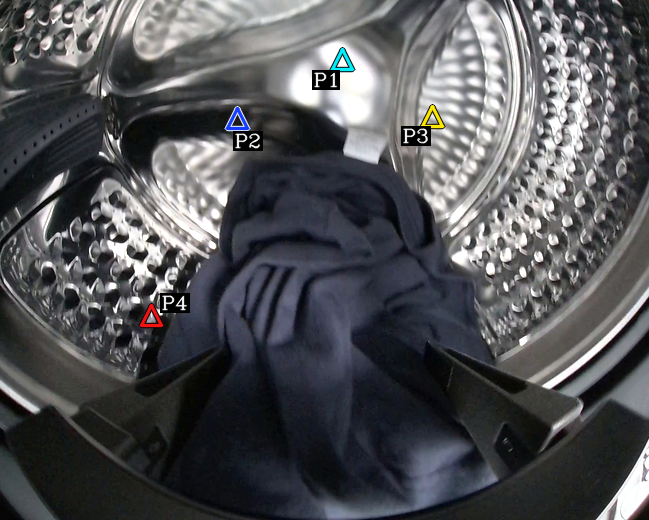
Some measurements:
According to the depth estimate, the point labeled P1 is 4.5 in from the camera.
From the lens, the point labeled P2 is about 5.9 in away.
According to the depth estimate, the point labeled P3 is 6.1 in from the camera.
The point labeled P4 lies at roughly 6.3 in from the camera.
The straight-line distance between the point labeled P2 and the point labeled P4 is 8.1 in.
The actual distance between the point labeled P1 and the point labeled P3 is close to 4.0 in.
